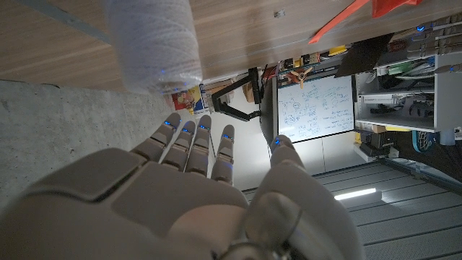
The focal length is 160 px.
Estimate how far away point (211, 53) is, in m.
0.392
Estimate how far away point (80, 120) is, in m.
0.407
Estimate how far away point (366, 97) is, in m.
2.110
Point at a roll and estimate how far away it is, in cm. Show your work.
Pixel: (153, 39)
Opposite edges: (115, 49), (196, 39)
Span in the image = √((196 - 115)² + (49 - 39)²) = 82 px
Actual span ≈ 4.6 cm
Distance = focal length × actual span / span in the image = 160 × 4.6 / 82 = 9.0 cm
